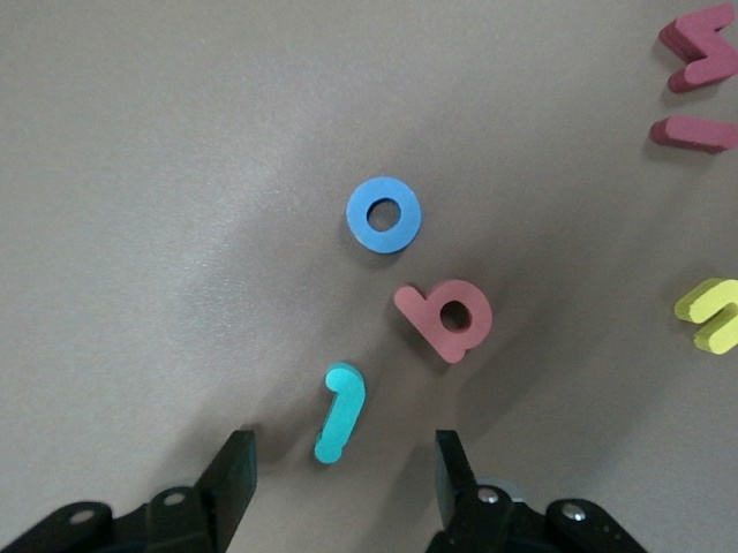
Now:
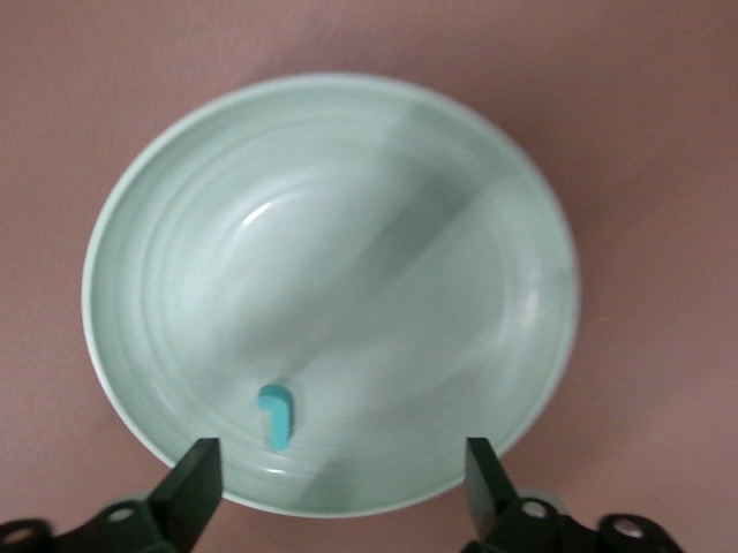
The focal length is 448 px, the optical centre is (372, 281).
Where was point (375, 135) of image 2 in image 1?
out of view
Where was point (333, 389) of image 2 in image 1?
out of view
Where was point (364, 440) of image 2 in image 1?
out of view
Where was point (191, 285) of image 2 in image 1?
out of view
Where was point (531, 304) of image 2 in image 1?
out of view
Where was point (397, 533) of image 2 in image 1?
out of view
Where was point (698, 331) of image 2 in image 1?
out of view
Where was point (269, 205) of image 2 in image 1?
out of view
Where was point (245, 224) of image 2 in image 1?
out of view
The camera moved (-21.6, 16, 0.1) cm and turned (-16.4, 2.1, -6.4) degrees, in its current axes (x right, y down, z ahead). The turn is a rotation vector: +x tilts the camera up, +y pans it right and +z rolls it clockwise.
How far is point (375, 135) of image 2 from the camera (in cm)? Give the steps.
In image 1: out of view, so can't triangulate
Estimated depth ≈ 16.9 cm
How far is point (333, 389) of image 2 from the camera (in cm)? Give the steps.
In image 1: out of view, so can't triangulate
Estimated depth ≈ 21.4 cm
